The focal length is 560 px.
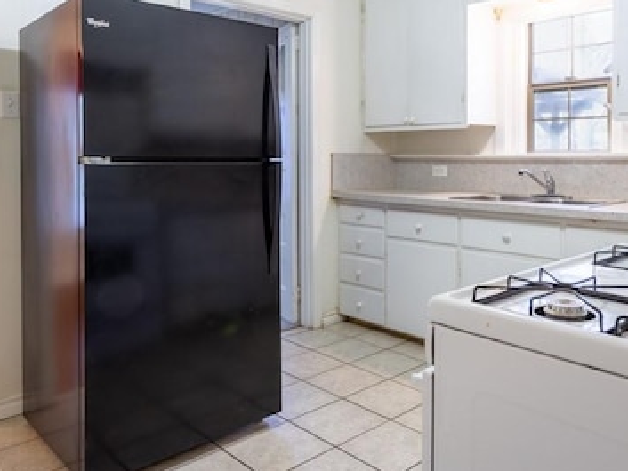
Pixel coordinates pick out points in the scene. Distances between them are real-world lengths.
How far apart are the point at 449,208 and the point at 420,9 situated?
4.36 feet

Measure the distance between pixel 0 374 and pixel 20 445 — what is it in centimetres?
38

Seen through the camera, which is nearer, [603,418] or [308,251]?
[603,418]

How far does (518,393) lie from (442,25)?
2942 millimetres

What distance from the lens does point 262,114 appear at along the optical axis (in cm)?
238

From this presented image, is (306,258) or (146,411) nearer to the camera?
(146,411)

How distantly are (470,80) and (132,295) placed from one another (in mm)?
2231

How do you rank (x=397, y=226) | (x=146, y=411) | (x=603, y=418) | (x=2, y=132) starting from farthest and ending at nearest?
(x=397, y=226)
(x=2, y=132)
(x=146, y=411)
(x=603, y=418)

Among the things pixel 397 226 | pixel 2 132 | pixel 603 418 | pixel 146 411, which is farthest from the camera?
pixel 397 226

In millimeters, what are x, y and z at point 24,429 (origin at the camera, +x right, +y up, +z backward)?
(-1187, -793, -2641)

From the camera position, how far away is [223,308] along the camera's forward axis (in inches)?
92.2

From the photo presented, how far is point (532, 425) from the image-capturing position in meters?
0.79

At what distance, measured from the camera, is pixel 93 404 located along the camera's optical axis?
2.07m

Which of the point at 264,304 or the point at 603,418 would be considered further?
the point at 264,304

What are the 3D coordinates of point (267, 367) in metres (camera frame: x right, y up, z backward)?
(-0.18, -0.55, -2.50)

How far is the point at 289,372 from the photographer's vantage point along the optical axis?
10.2ft

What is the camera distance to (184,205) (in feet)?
7.18

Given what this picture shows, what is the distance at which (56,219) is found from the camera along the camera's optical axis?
2.22m

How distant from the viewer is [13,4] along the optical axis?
8.46 feet

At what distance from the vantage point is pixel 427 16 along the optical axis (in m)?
3.36

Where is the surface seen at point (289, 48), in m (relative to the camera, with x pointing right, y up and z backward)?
(-0.16, 1.25, -3.72)

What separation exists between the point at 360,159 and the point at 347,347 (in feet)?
4.25

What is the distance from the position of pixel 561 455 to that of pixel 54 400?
204cm
